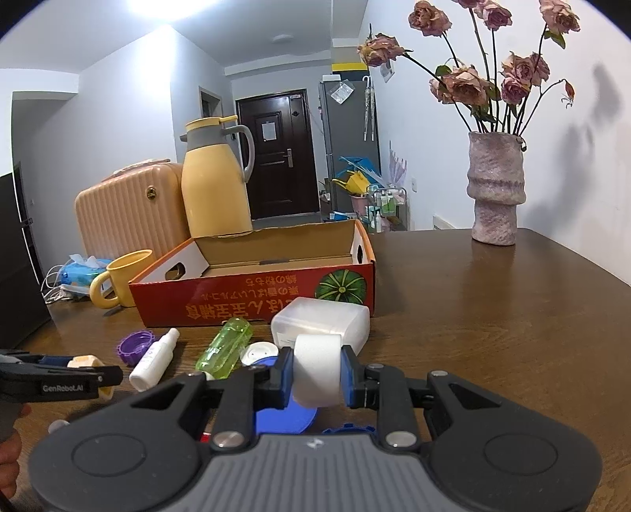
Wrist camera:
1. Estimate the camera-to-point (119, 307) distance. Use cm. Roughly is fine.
45 cm
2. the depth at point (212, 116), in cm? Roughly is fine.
354 cm
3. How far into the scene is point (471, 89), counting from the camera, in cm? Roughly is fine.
32 cm
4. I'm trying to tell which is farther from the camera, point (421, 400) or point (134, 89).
point (134, 89)
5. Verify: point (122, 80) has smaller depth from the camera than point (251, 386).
nope
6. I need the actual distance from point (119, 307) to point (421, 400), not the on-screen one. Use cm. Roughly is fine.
53 cm
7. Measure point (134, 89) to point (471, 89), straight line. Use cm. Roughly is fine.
323 cm
